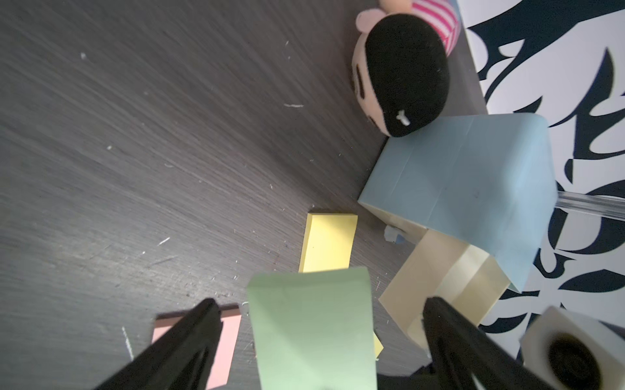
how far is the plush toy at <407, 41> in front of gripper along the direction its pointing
The plush toy at <407, 41>: 16 centimetres.
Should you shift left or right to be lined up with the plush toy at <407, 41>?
Confirmed: right.
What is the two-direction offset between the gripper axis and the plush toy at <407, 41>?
Move the gripper 8 centimetres right and 11 centimetres up.
